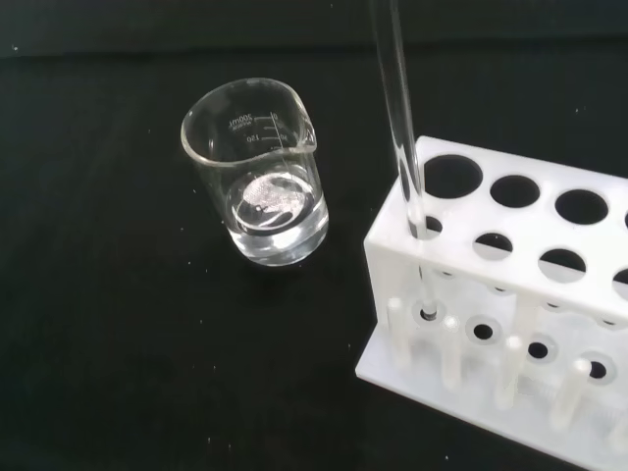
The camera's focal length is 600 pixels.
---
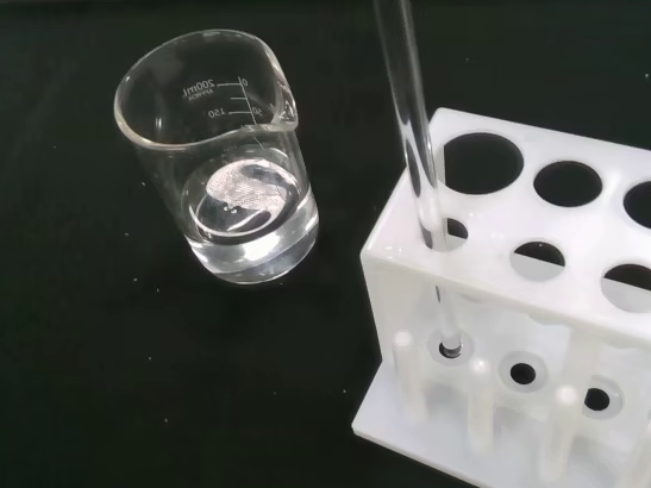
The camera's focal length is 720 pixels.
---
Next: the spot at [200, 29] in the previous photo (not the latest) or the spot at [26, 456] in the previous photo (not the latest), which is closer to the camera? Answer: The spot at [26, 456] in the previous photo (not the latest)
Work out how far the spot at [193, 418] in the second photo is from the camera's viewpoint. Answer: Around 31.2cm
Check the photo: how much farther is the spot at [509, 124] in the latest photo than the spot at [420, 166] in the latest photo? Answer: Around 4.9cm
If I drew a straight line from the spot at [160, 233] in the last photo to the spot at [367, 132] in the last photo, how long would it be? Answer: Around 12.2cm
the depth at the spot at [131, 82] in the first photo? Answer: Around 51.7cm
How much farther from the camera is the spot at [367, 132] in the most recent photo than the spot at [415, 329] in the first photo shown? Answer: 6.3cm
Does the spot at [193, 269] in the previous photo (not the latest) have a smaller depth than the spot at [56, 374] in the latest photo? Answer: No
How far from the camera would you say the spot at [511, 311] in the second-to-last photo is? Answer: Around 32.5cm
